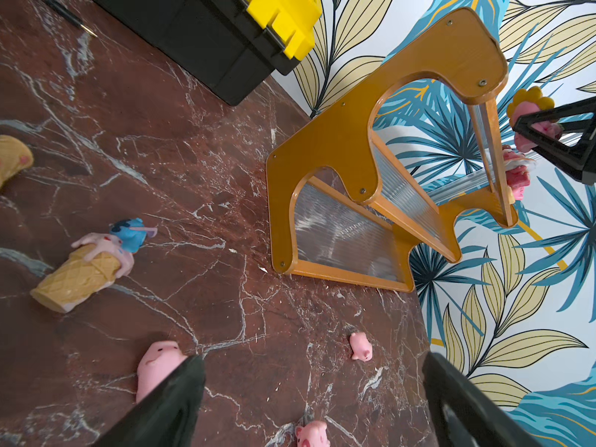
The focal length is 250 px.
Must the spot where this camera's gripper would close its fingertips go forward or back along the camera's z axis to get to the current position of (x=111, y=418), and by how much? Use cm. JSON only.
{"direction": "forward", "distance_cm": 9.1}

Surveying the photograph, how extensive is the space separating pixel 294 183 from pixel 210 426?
0.884 ft

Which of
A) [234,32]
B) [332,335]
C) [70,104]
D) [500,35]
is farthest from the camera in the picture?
[500,35]

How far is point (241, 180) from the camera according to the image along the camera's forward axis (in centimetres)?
36.5

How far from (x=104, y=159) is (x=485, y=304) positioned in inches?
35.16

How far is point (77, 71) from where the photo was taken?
0.25 metres

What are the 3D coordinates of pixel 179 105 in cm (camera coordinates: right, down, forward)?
(-14.9, -14.0, 32.8)

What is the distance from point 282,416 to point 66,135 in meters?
0.33

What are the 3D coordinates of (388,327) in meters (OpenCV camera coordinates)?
(0.209, 0.222, 0.561)

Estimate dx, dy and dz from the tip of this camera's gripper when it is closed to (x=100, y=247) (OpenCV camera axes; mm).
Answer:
(-142, -34, 87)

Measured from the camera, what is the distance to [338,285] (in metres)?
0.47

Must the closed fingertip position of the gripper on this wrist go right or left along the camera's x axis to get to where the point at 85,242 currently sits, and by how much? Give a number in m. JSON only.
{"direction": "left", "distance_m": 0.154}

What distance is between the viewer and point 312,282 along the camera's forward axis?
1.344 ft

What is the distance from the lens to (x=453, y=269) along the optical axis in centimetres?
78.2

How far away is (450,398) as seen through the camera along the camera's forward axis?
0.07 metres

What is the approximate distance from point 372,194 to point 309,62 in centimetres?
40.7

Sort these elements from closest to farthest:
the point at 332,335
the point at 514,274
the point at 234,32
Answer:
1. the point at 234,32
2. the point at 332,335
3. the point at 514,274

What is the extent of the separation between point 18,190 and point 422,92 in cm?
70.5

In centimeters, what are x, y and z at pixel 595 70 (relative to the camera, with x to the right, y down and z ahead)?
(70.9, -34.1, 54.7)

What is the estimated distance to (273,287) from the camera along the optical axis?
342 millimetres

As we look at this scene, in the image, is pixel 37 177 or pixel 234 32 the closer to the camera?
pixel 37 177

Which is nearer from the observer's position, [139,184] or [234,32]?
[139,184]

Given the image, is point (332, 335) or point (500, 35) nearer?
point (332, 335)

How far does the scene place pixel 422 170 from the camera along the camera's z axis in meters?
0.81

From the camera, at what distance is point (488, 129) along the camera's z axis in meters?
0.26

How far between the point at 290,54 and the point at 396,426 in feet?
1.94

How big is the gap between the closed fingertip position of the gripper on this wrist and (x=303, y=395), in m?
0.27
